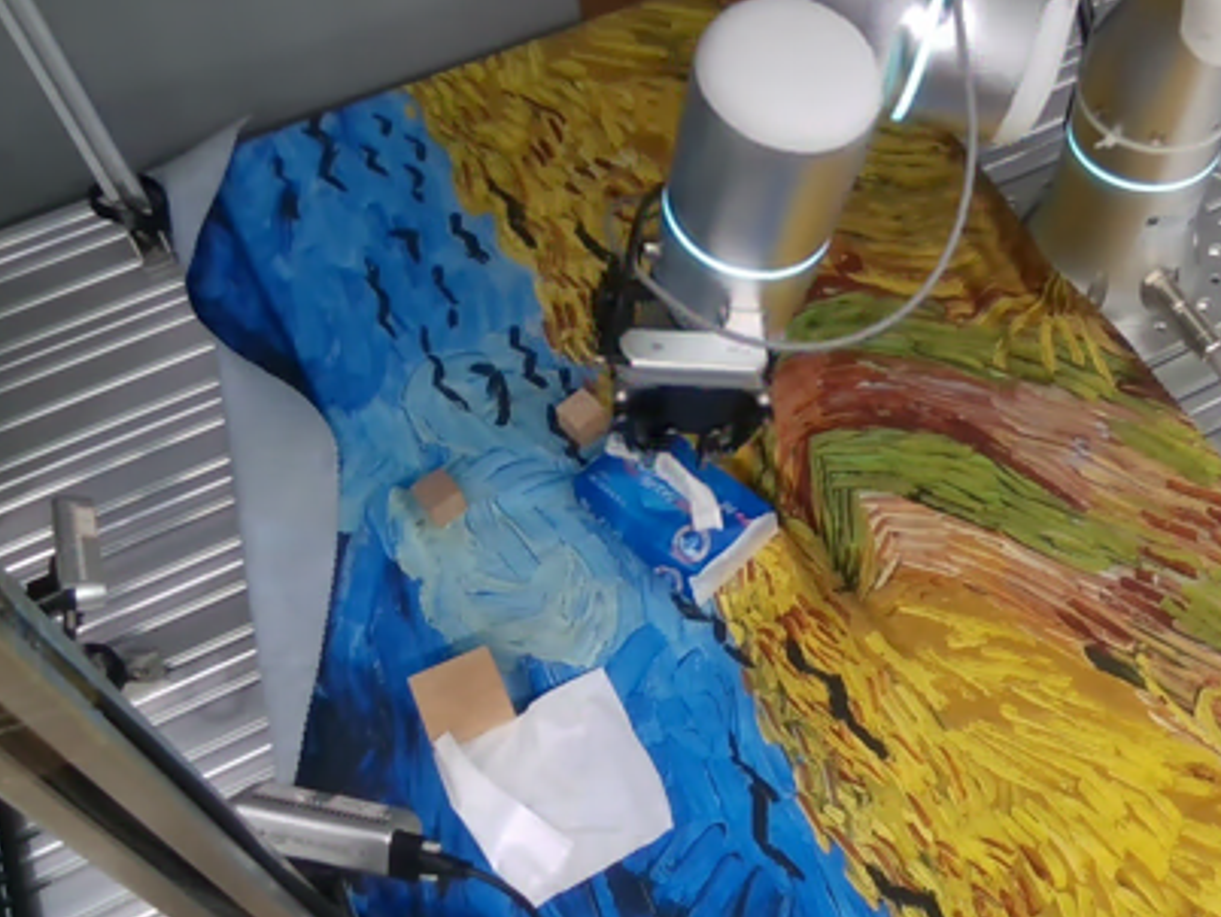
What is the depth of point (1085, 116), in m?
1.09
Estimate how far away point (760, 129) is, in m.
0.68
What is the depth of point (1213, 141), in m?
1.07
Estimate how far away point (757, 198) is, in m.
0.72
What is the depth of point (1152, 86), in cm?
101.8
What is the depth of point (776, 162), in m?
0.69
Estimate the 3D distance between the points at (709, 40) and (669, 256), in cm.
16.4
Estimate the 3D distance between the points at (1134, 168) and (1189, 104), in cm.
7.5
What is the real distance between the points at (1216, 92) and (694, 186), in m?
0.47
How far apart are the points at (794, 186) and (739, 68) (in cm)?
7.4
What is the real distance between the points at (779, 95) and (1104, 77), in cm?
47.7
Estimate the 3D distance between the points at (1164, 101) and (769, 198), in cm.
43.9
